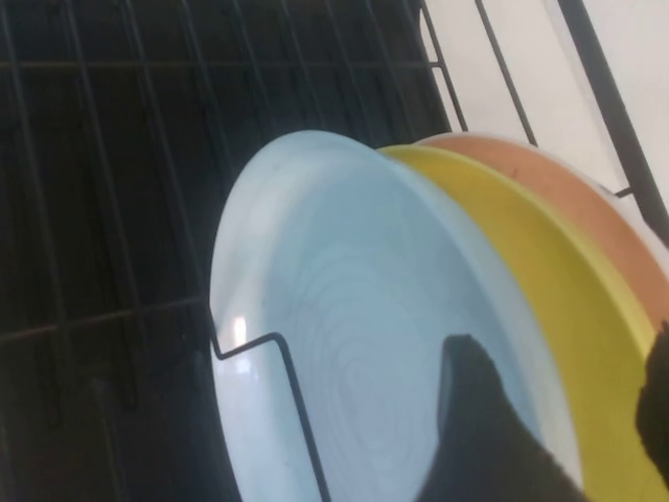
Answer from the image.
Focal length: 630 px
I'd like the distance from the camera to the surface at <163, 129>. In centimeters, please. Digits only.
32.4
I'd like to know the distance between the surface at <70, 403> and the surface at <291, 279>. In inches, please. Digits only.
4.2
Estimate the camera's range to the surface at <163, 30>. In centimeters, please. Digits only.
34.5
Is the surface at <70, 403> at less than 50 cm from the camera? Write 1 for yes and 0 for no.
1
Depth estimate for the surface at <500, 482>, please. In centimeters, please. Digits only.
6.7
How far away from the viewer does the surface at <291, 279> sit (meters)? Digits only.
0.247
